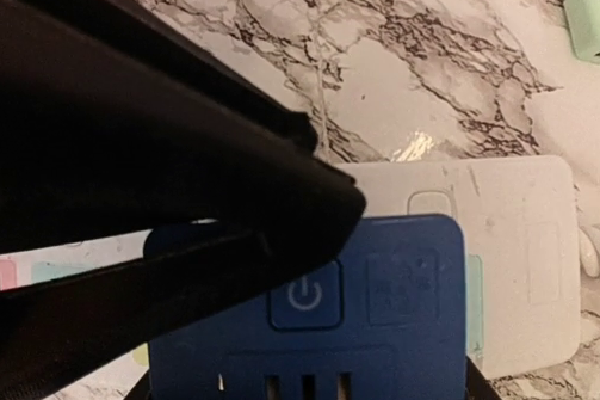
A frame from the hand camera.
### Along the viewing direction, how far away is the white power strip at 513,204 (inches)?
5.0

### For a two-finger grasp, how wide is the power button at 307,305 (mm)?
12

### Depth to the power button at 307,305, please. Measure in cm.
6.6

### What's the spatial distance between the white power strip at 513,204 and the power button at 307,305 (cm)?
9.5

